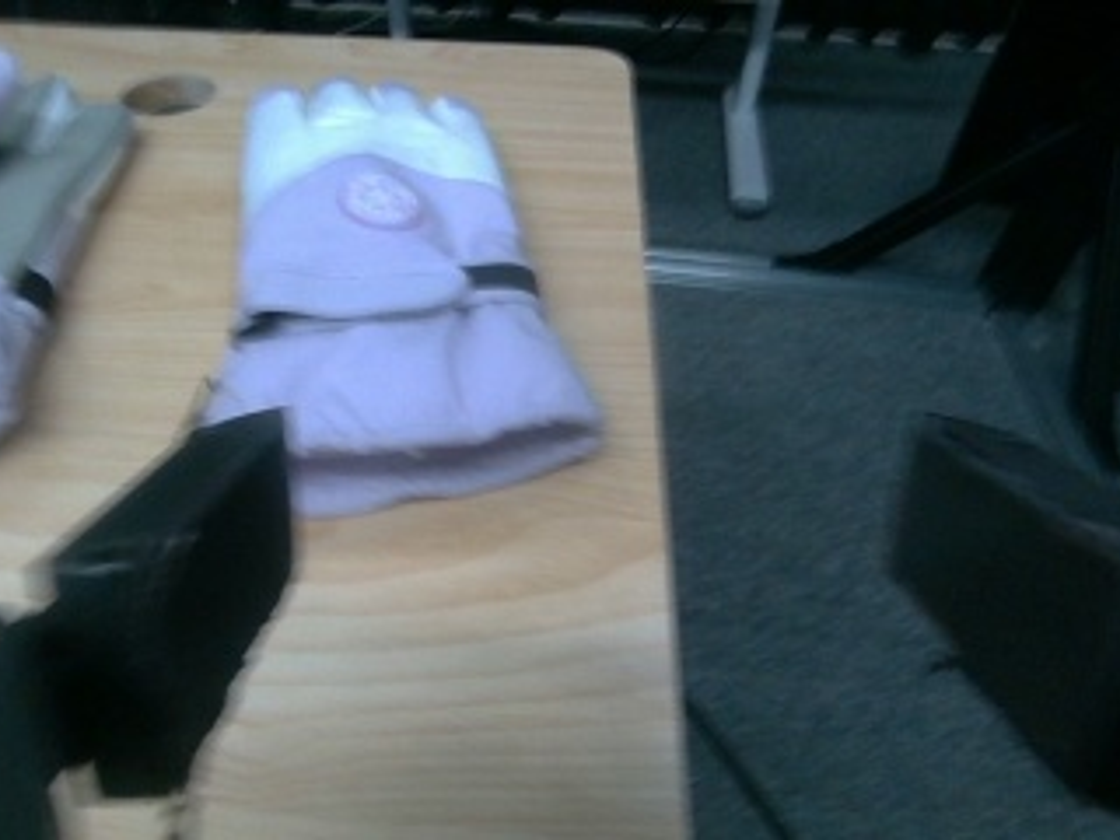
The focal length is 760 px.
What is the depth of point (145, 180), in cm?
35.0
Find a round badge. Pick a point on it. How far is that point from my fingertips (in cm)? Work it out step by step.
Where the fingertips would meet: at (576, 463), depth ≈ 11.2 cm
Round badge: at (379, 201), depth ≈ 27.1 cm
Forward = object depth - fingertip depth = 27.1 - 11.2 = 15.9 cm
Right of the fingertips ≈ -5.8 cm
Down from the fingertips ≈ -8.4 cm
Straight-line distance = sqrt(forward^2 + right^2 + down^2) = sqrt(15.9^2 + (-5.8)^2 + (-8.4)^2) = 18.9 cm
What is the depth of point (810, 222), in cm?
143.5
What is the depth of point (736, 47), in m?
1.97
